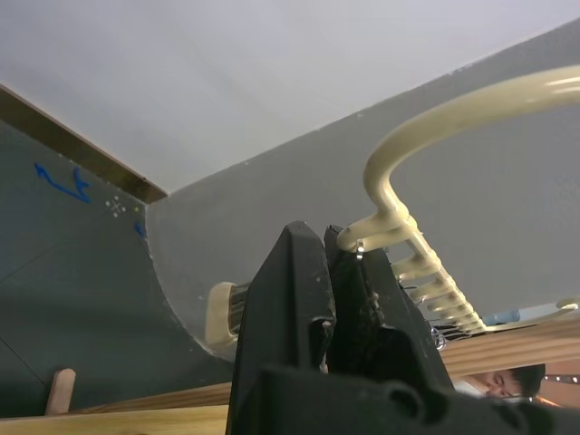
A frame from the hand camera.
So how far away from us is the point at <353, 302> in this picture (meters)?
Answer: 0.071 m
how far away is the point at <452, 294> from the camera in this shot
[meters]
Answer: 0.117 m
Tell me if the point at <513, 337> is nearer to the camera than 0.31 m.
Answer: No
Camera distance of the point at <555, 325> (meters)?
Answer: 0.438 m
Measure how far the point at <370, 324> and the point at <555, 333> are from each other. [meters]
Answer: 0.506 m
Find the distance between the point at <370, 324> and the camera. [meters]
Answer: 0.065 m
